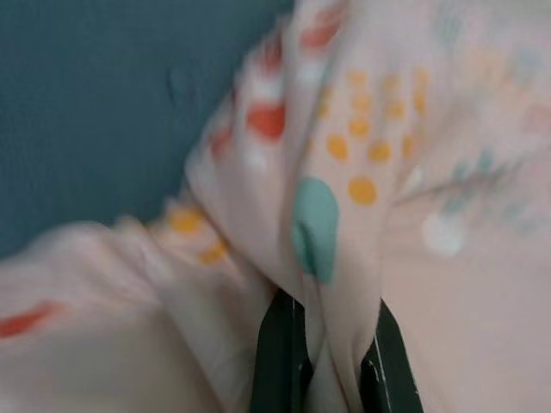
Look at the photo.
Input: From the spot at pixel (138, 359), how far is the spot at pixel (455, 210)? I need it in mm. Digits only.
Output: 108
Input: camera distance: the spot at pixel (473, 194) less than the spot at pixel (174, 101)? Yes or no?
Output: yes
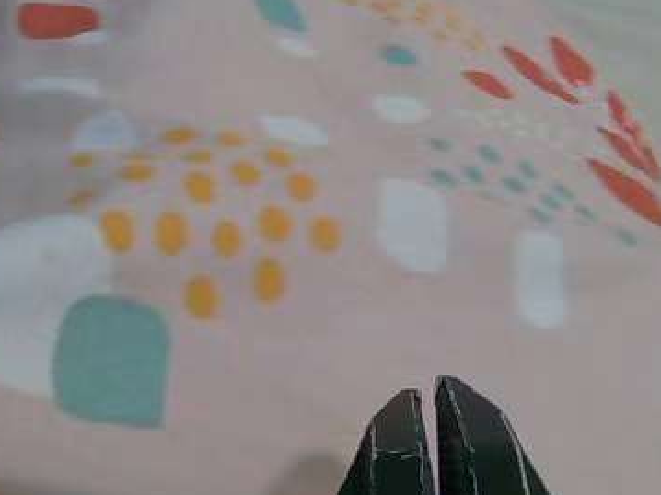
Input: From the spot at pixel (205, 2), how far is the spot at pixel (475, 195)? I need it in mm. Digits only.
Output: 119
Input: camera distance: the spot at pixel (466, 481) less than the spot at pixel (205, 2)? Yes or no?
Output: yes
